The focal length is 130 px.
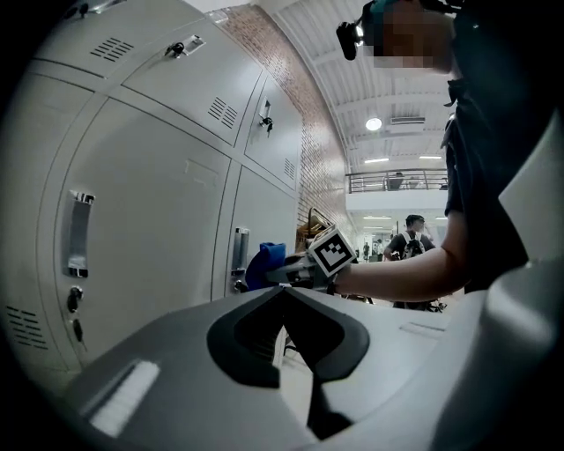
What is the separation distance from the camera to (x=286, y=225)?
17.98 inches

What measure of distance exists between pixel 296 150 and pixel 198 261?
573 mm

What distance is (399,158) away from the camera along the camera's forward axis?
3.830 metres

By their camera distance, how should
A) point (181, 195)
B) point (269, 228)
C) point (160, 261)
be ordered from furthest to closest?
point (269, 228), point (181, 195), point (160, 261)

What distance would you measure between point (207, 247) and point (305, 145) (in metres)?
1.977

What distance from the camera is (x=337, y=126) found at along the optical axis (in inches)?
142.27

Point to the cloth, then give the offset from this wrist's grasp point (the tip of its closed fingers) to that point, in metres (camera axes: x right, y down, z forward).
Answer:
[263, 265], offset (-0.047, 0.032, 0.154)

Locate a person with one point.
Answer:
(413, 237)

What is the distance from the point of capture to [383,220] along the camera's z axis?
4046mm

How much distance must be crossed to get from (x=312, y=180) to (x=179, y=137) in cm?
189.4

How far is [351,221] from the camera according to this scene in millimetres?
4553

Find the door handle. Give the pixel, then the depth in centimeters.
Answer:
(239, 256), 28.5 centimeters

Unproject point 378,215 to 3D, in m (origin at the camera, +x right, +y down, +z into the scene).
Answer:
(3.362, -0.302, 4.059)

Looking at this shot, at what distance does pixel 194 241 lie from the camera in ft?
0.669

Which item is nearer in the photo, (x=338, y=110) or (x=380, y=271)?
(x=380, y=271)

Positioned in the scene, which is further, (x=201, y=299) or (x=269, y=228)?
(x=269, y=228)

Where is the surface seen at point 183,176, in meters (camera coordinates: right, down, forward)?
(-0.165, -0.080, 0.187)

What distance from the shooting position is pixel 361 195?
4231 millimetres

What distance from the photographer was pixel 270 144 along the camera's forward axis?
38.8cm
